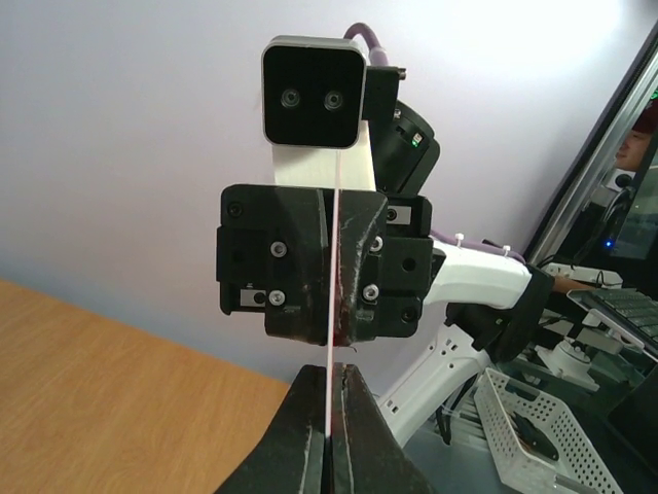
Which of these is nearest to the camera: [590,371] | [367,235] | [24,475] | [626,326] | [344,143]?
[367,235]

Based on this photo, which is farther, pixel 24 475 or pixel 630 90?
pixel 630 90

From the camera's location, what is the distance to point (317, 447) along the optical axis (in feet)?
0.209

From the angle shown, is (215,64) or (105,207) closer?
(215,64)

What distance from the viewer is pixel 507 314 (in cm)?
45.5

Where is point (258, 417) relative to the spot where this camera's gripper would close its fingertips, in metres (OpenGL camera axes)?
(-0.114, -0.258, -0.580)

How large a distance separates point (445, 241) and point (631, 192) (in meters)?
0.420

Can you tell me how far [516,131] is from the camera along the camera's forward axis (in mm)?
669

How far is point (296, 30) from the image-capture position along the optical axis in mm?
625

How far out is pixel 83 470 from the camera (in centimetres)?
48.9

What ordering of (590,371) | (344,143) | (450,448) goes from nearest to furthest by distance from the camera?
1. (344,143)
2. (450,448)
3. (590,371)

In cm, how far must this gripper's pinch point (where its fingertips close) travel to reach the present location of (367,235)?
6.5

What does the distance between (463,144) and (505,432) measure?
0.561 metres

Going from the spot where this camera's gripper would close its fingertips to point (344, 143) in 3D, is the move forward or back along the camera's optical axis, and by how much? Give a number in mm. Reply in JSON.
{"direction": "forward", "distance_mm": 79}

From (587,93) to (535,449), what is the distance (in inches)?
26.91

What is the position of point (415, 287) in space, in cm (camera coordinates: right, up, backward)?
(4.3, -2.1, -19.3)

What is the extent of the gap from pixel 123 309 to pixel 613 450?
199.5 cm

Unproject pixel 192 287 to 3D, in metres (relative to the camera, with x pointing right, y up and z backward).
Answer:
(-0.253, -0.083, -0.765)

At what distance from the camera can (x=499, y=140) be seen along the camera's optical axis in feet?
2.212

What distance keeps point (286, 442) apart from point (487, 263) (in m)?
0.377

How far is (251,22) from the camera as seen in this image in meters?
0.624

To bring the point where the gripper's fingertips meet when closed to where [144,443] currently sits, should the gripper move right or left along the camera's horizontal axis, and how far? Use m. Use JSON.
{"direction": "left", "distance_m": 0.252}

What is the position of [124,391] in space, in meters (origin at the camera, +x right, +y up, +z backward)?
(-0.310, -0.228, -0.617)

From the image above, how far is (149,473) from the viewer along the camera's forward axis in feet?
1.698

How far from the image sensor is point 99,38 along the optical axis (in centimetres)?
63.7

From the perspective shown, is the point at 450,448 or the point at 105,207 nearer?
the point at 105,207

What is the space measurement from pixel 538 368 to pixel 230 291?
51.17 inches
